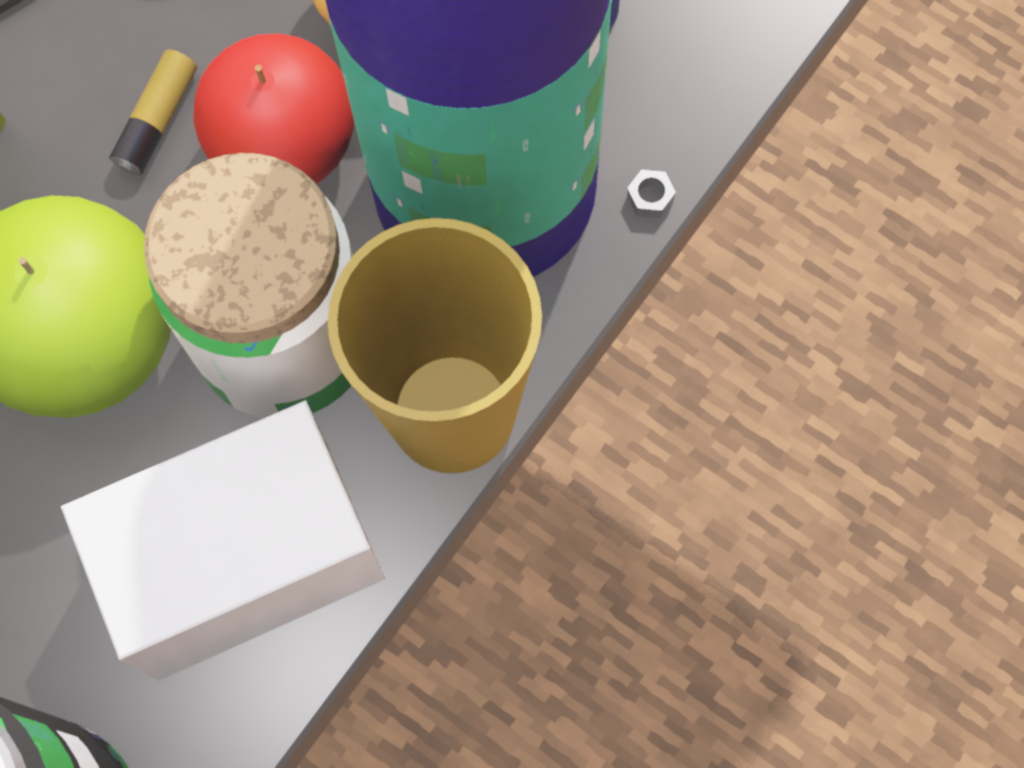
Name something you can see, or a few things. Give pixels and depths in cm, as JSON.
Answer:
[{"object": "box", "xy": [222, 544], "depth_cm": 55.7}, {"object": "jar", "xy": [250, 280], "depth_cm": 53.9}]

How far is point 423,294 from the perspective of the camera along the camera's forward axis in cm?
57.9

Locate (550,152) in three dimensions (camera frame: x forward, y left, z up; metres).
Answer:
(0.545, -0.013, 0.075)

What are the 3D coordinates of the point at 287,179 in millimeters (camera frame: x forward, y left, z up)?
(549, 74, 67)

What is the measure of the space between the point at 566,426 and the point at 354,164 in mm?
802

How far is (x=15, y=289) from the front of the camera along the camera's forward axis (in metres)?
0.57

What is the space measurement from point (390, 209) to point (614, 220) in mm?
95

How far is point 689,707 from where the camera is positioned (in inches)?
54.16

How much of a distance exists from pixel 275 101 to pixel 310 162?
0.03 m

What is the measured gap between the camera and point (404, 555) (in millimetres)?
616

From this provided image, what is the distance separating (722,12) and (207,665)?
32.7cm

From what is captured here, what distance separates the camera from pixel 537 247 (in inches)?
24.36

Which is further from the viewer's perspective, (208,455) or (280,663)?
(280,663)

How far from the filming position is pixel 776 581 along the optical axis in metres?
1.40

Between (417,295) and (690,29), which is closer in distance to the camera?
(417,295)

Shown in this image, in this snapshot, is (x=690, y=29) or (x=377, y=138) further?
(x=690, y=29)

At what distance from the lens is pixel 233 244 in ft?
1.78

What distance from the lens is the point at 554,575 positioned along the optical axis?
1409 mm
